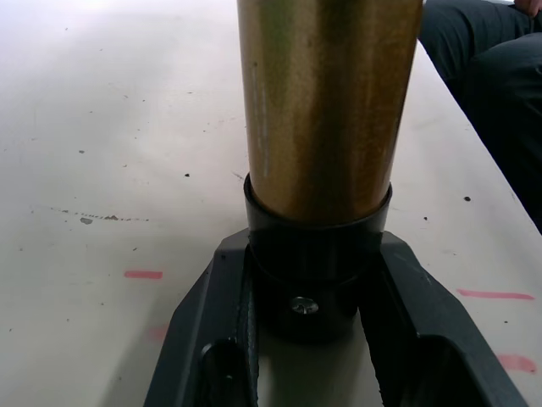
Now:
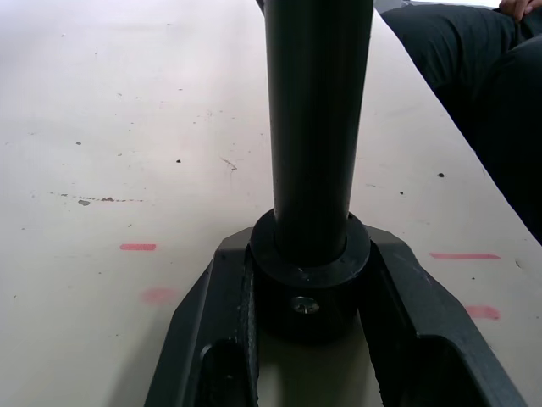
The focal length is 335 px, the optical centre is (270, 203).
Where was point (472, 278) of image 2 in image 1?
[505, 321]
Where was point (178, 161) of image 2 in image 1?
[186, 175]
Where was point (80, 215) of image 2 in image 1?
[82, 235]
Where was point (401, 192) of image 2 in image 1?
[425, 218]
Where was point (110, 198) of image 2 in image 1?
[114, 217]
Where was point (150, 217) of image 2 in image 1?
[156, 240]
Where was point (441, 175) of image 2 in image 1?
[467, 198]
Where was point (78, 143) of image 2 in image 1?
[81, 152]
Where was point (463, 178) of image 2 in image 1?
[491, 203]
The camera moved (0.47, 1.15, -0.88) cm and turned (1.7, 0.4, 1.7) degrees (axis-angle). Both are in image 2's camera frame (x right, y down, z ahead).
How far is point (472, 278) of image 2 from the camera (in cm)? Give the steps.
Match in image 1: (505, 321)
Lens distortion: small
Without the rotation = (505, 321) rotated by (-1.7, -0.4, -1.7) degrees = (508, 325)
Shift in y = 325 - 278 = 47 px
Pixels from centre = 325 - 203 = 122 px
Depth = (focal length * move down - pixels from centre * move ahead) / shift = (335 * 1.15 - 122 * (-0.88)) / 47 = (385.25 - (-107.36)) / 47 = 492.61 / 47 = 10.5 cm
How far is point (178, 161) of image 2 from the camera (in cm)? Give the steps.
Match in image 1: (186, 175)
Lens distortion: small
Without the rotation = (186, 175) rotated by (-1.7, -0.4, -1.7) degrees = (183, 187)
Shift in y = 187 - 161 = 26 px
Pixels from centre = 187 - 203 = -16 px
Depth = (focal length * move down - pixels from centre * move ahead) / shift = (335 * 1.15 - (-16) * (-0.88)) / 26 = (385.25 - 14.08) / 26 = 371.17 / 26 = 14.3 cm
